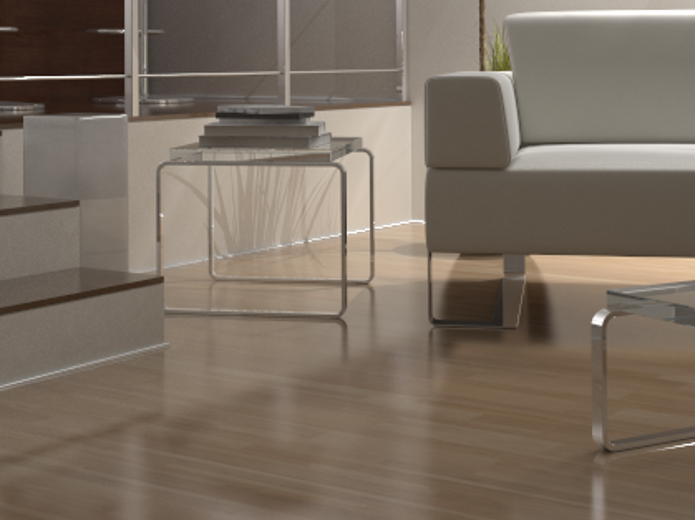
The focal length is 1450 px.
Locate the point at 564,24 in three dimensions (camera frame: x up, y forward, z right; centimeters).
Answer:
(62, 380, 57)

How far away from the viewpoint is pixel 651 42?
375cm

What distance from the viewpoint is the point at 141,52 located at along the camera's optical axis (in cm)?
544

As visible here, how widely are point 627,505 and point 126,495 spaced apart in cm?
70

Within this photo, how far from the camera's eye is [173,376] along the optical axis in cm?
290

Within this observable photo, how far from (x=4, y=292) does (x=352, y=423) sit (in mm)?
834

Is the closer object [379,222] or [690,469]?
[690,469]

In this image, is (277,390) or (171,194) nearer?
(277,390)

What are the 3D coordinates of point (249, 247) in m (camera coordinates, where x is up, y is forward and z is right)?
(0.04, 4.67, -0.31)

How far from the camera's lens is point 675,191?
3.16 meters

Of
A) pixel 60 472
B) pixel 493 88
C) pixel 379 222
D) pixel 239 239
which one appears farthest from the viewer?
pixel 379 222

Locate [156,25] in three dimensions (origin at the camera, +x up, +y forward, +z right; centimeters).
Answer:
(99, 607, -81)

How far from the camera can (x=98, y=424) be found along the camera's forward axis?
2.53m

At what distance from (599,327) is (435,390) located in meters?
0.52

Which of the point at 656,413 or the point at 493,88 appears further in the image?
the point at 493,88

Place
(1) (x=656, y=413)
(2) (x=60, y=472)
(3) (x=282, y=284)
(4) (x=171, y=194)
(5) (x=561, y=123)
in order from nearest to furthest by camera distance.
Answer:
(2) (x=60, y=472)
(1) (x=656, y=413)
(5) (x=561, y=123)
(3) (x=282, y=284)
(4) (x=171, y=194)

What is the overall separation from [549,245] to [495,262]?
4.04ft

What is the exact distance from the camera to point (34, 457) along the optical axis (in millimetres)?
2325

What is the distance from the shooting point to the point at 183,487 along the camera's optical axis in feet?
7.14

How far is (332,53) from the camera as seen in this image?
5.60 m

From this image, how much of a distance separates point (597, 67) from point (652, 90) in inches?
5.9

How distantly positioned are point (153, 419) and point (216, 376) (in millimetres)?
344

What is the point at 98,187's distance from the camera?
360 centimetres
